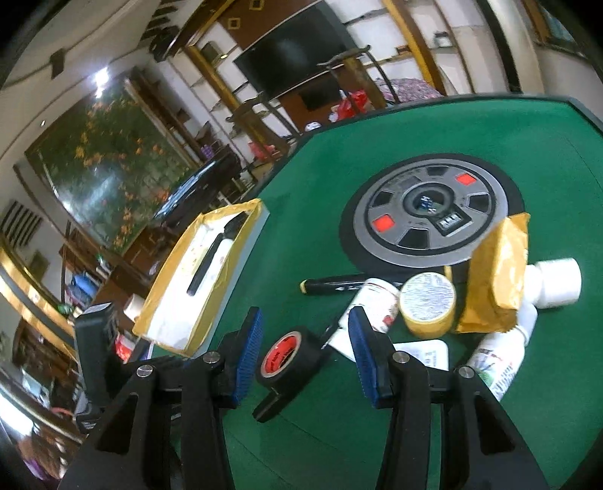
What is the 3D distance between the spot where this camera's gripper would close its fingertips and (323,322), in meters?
0.071

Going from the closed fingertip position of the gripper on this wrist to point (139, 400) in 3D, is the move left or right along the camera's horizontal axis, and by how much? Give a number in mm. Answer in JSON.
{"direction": "left", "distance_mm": 52}

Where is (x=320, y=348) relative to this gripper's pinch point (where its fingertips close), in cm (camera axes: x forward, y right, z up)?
(3.3, 1.2, -3.2)

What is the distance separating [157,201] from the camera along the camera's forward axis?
239.9 cm

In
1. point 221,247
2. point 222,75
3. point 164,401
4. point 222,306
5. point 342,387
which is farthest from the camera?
point 222,75

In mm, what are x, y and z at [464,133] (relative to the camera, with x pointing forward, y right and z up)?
(258, 253, 188)

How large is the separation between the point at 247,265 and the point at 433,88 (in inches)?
74.54

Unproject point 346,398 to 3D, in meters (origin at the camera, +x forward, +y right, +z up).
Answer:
(0.137, 0.031, -0.100)

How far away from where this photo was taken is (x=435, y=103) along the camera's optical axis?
0.378 m

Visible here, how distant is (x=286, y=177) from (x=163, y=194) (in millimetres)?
2645

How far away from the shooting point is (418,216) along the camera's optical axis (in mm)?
212

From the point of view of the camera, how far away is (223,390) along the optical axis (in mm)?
63

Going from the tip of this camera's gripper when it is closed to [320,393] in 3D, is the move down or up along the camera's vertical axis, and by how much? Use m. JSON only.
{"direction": "down", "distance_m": 0.066}

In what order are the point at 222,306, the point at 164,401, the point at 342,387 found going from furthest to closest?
the point at 222,306 → the point at 342,387 → the point at 164,401

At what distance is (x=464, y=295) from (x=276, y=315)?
0.573 ft

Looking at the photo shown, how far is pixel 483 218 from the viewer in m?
0.164

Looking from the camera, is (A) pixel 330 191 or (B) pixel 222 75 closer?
(A) pixel 330 191

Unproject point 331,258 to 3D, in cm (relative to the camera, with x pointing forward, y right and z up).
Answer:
(24.5, 3.0, -0.3)

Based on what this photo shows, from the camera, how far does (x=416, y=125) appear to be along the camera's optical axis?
13.89 inches

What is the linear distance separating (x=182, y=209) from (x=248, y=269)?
1.396m

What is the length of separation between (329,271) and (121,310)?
8.981 feet

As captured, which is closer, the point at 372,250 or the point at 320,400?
the point at 320,400

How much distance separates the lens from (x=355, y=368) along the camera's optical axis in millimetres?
151

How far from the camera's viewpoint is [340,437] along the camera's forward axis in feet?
0.389

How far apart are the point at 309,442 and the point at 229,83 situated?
9.635 ft

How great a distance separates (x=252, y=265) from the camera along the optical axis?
31.8 centimetres

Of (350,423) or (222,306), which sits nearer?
(350,423)
